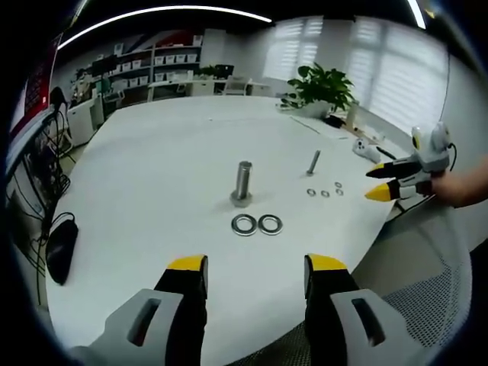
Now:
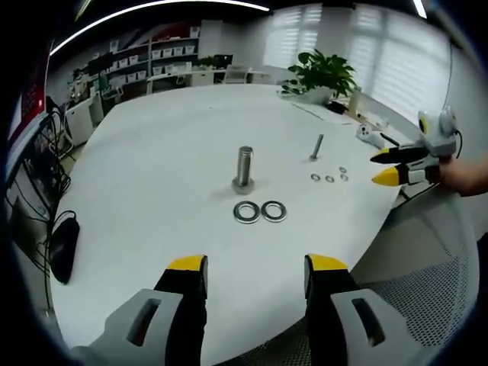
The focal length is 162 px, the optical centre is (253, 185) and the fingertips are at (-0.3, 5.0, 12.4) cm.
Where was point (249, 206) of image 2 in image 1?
[247, 219]
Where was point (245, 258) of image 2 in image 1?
[242, 269]
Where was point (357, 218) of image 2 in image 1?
[351, 231]
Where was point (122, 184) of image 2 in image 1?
[122, 190]
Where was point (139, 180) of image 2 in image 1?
[139, 187]
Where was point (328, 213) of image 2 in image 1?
[323, 227]
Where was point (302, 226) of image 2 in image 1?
[297, 239]
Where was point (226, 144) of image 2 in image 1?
[225, 157]
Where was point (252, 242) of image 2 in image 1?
[249, 254]
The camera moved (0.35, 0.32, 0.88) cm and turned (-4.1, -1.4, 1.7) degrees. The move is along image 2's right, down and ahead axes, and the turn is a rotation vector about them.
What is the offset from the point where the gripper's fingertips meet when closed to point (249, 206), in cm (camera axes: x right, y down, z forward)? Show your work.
In image 1: (247, 219)
Lens distortion: small
Without the rotation = (247, 219) rotated by (4.1, 1.4, -1.7) degrees = (252, 207)
Shift in x = 252 − 249 = 3 px, too small to triangulate
Estimated depth ≈ 22.2 cm
Right of the camera = (x − centre x) × depth / focal length = (249 − 253) × 22.2 / 162 = -0.5 cm
Down from the camera = (y − centre y) × depth / focal length = (206 − 185) × 22.2 / 162 = 2.9 cm
Offset = (right, down, depth) − fingertips = (-0.5, 2.9, 22.2) − (-0.3, 5.0, 12.4) = (-0.2, -2.1, 9.8) cm
Would closing now pinch that exact spot? no
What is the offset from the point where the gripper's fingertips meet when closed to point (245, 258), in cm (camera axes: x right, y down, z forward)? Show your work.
In image 1: (242, 269)
Lens distortion: small
Without the rotation = (242, 269) rotated by (4.1, 1.4, -1.7) degrees = (249, 255)
Shift in x = 249 − 245 = 4 px, too small to triangulate
Estimated depth ≈ 16.7 cm
Right of the camera ≈ -1.0 cm
Down from the camera ≈ 8.2 cm
Offset = (right, down, depth) − fingertips = (-1.0, 8.2, 16.7) − (-0.3, 5.0, 12.4) = (-0.7, 3.2, 4.3) cm
Would closing now pinch that exact spot? no
